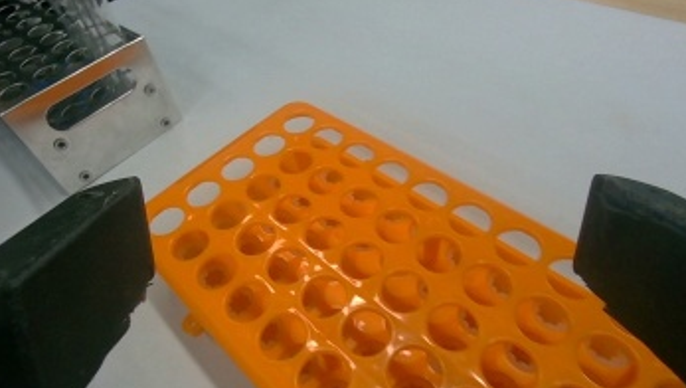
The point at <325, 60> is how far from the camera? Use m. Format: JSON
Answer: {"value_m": 0.374}
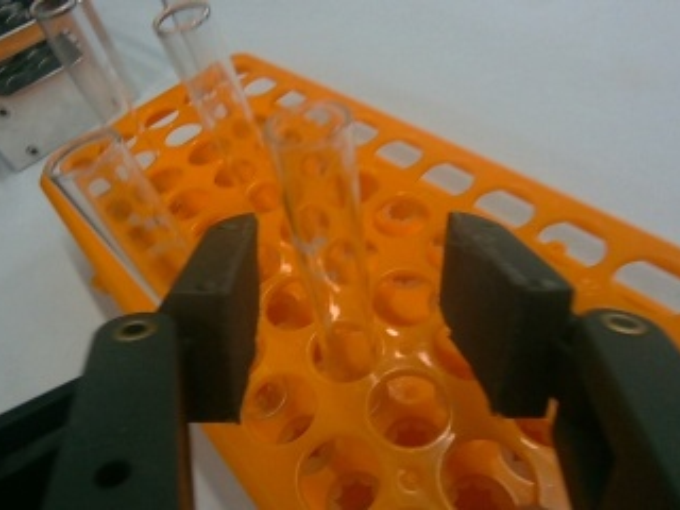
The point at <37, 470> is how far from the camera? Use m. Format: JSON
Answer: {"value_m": 0.058}
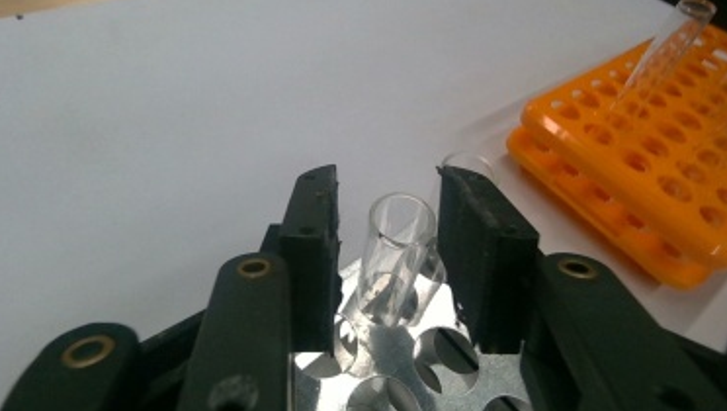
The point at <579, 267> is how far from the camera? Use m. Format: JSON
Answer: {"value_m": 0.075}
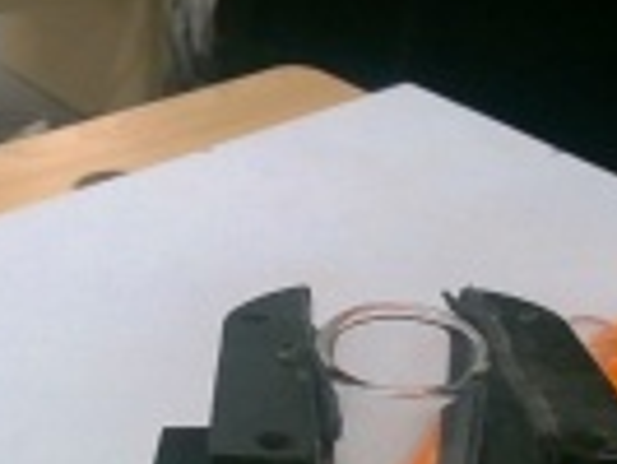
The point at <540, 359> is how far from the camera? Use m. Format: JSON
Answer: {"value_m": 0.092}
